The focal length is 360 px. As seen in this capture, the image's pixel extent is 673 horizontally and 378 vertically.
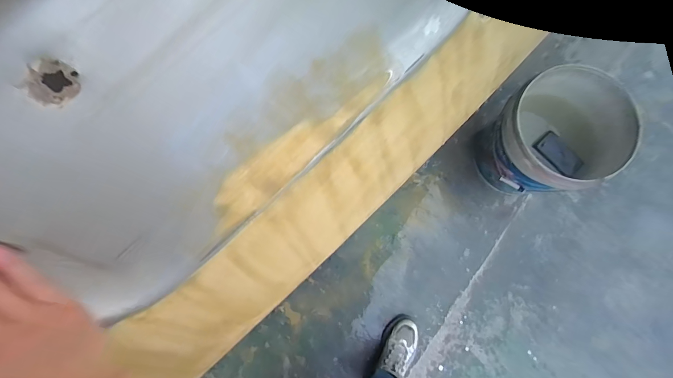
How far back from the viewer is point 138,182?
299 mm

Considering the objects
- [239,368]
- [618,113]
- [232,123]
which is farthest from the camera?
[239,368]

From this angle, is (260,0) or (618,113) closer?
(260,0)

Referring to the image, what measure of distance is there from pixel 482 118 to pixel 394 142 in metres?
0.94

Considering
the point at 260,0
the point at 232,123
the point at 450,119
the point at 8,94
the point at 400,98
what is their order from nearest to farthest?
the point at 8,94
the point at 260,0
the point at 232,123
the point at 400,98
the point at 450,119

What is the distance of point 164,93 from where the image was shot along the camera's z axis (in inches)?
10.70

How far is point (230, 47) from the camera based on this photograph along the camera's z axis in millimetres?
282

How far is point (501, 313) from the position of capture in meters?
1.18

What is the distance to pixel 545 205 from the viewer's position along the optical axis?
1.25 metres

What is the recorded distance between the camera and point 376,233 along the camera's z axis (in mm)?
1223

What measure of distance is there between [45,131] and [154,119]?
68 millimetres

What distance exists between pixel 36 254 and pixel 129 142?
115mm

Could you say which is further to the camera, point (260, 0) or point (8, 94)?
point (260, 0)

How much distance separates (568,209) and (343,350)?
2.996 feet

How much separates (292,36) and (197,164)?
14.1 centimetres

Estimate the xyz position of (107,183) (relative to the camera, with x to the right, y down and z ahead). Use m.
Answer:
(-0.182, -0.004, 0.284)

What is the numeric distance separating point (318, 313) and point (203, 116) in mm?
985

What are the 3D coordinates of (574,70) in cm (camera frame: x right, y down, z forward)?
(62.8, -31.2, 94.0)

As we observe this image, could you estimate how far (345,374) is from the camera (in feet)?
3.73

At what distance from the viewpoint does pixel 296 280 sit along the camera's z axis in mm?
524

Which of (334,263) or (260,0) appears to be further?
(334,263)

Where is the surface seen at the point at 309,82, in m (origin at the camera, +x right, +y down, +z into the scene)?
(-0.025, -0.101, 0.335)

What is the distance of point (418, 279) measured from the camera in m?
1.20
